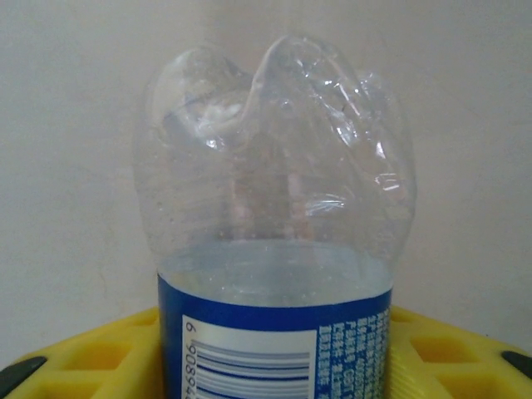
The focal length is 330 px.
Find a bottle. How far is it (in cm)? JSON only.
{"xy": [276, 174], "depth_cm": 9.8}
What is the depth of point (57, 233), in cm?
10.3
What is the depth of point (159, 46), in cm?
10.4
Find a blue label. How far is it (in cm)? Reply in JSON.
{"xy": [228, 351], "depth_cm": 5.3}
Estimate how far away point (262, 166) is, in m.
0.10
